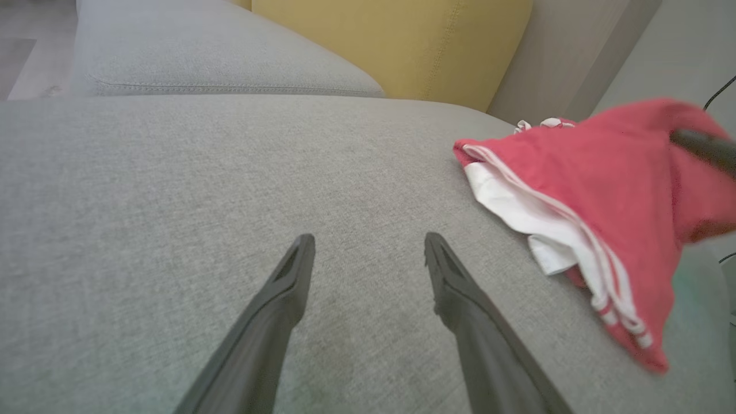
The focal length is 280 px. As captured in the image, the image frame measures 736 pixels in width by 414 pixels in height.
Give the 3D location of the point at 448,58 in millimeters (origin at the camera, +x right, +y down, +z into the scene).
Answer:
(175, -352, 605)

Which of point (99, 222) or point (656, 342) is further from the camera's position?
point (656, 342)

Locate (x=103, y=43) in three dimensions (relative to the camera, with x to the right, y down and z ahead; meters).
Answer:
(-0.420, -0.280, 0.419)

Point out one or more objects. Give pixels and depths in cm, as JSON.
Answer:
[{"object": "garment", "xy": [604, 190], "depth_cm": 19.3}, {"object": "seat", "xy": [172, 200], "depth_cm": 13.5}, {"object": "yellow backrest", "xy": [402, 46], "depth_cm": 64.4}]

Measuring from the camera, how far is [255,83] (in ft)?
1.509

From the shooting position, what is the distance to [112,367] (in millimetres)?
80

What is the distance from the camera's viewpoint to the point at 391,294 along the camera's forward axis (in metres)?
0.131

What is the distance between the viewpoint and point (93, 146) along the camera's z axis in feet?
0.502

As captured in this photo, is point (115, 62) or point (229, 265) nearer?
point (229, 265)

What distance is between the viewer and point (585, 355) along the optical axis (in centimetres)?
14.3

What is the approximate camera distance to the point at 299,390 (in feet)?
0.300

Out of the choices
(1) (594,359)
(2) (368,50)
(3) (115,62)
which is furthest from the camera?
(2) (368,50)

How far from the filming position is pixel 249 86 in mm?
450

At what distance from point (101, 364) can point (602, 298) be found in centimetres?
22.3

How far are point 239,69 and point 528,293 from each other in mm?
515

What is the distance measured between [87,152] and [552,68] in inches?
34.59

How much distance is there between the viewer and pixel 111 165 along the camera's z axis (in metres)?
0.143

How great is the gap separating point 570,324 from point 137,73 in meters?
0.545
